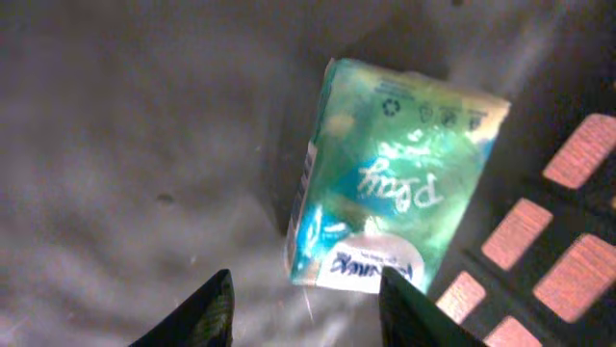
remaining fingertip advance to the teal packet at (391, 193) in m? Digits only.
0.009
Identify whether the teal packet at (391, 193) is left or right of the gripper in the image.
right
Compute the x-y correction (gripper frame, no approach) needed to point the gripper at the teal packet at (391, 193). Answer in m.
right: 0.025, up: 0.027
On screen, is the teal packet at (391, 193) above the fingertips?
yes
